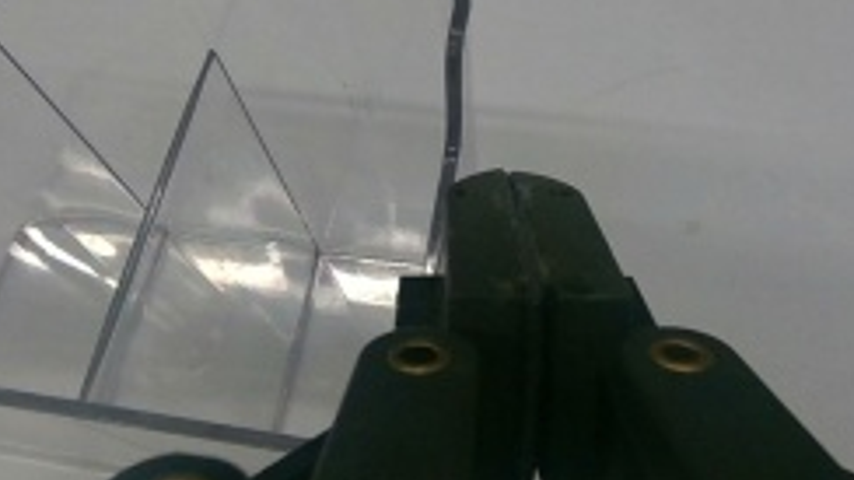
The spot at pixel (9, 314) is 0.0 inches above the work surface.
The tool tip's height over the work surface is 2.9 inches.
